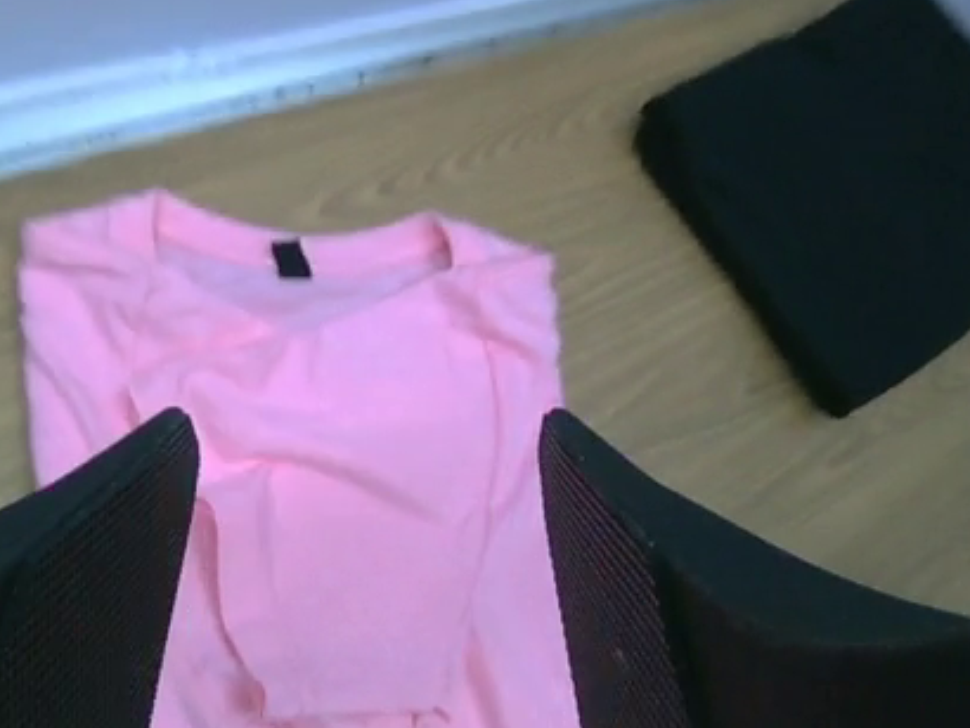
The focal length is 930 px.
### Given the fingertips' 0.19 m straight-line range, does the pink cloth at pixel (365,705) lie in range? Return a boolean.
False

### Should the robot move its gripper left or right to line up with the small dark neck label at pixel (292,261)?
Left.

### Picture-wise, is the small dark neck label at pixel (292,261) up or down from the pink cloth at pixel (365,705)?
Up.

